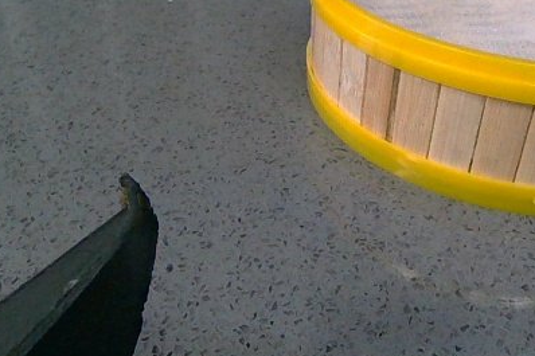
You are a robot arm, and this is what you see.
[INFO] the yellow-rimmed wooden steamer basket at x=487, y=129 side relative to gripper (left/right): right
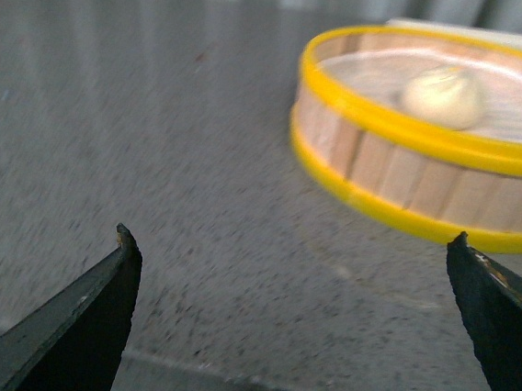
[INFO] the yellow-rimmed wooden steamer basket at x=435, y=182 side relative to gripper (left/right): right
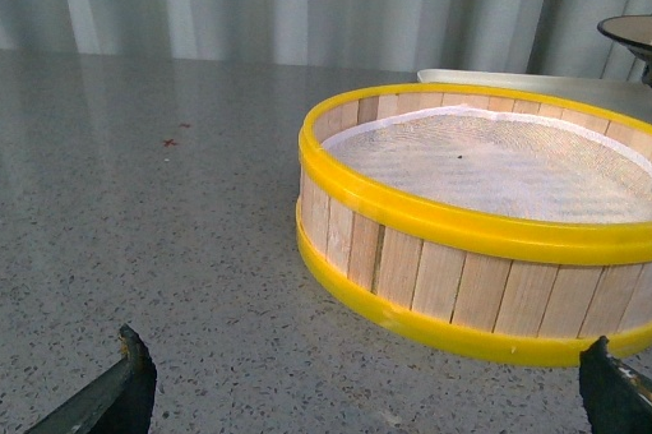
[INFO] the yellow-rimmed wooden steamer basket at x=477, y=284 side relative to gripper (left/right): right
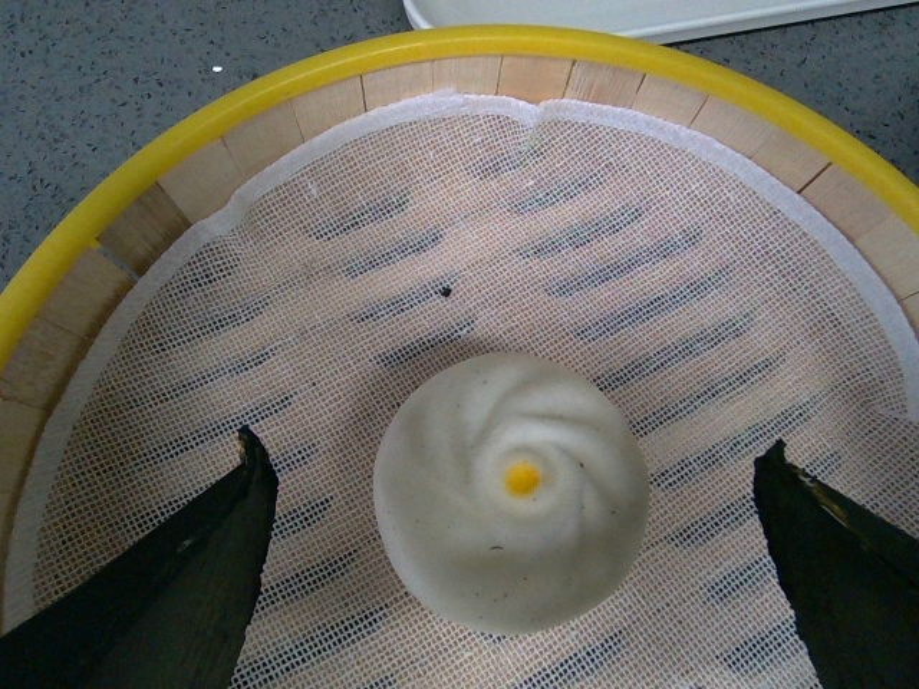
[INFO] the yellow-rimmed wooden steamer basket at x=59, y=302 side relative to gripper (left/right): left
